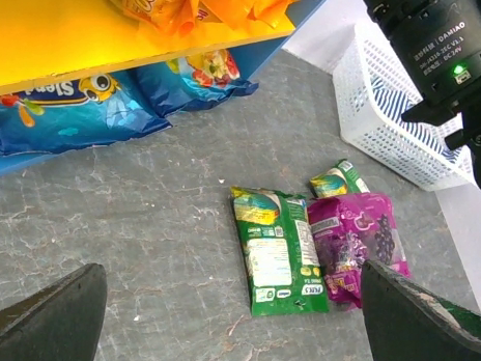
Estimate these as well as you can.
the green bag located at (286, 285) offset from gripper (L/R): right 6cm
gripper tip distance to the yellow board located at (2, 29): 27cm
